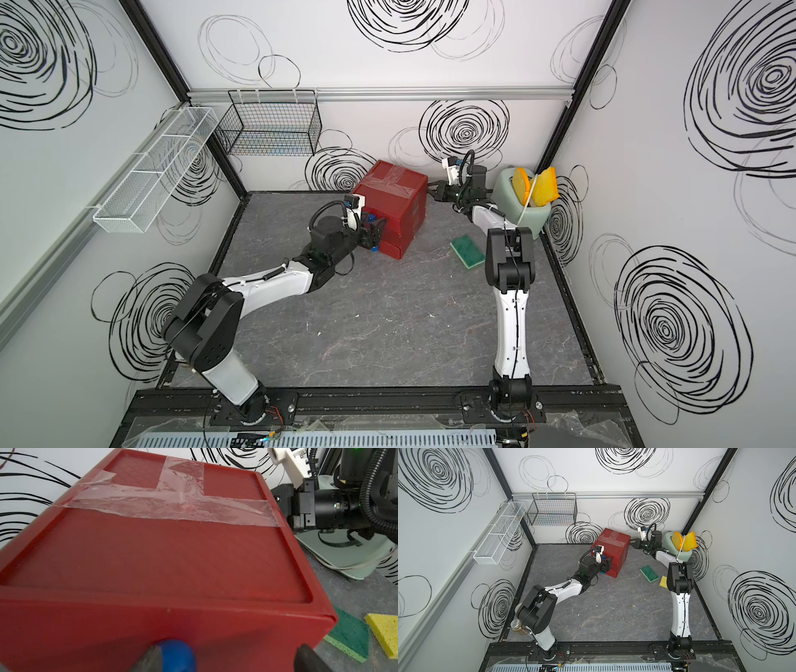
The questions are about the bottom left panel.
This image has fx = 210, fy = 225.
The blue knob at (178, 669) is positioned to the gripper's left.
